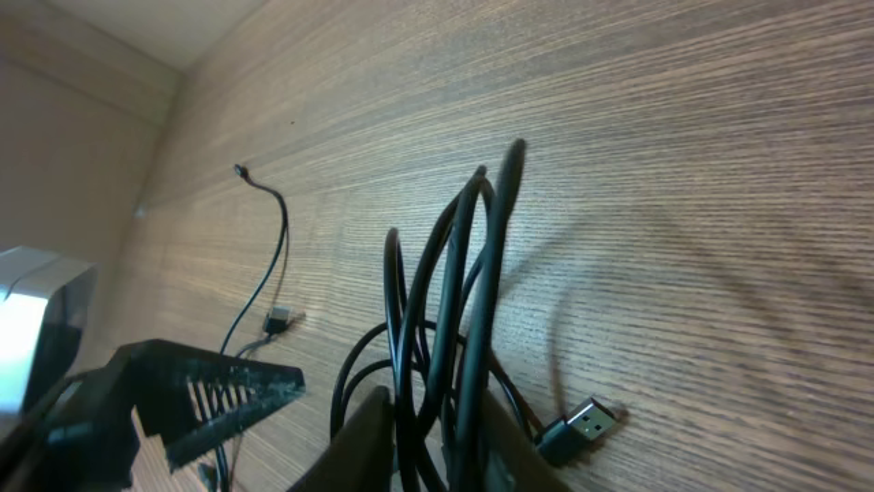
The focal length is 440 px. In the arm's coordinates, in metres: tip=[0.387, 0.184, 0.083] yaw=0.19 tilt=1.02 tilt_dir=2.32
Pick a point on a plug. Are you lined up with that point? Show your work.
Plug: at (571, 432)
Where the gripper would land if lowered vertically: (596, 413)
Error right in the image ≈ -0.011 m
Error up in the image ≈ -0.007 m
Image right, in the arm's axes = (cos(yaw), sin(yaw)) = (cos(0.19), sin(0.19)) = (0.982, 0.189)
Image up, in the arm's axes = (-sin(yaw), cos(yaw)) = (-0.189, 0.982)
Move = error right * image right + error up * image up = -0.011 * (0.982, 0.189) + (-0.007) * (-0.189, 0.982) = (-0.009, -0.009) m
Goal = tip + move = (0.387, 0.184) + (-0.009, -0.009) = (0.378, 0.175) m
Distance to move = sqrt((-0.009)^2 + (-0.009)^2) = 0.013 m
Lined up (within 0.02 m)? 0.013 < 0.02, so yes
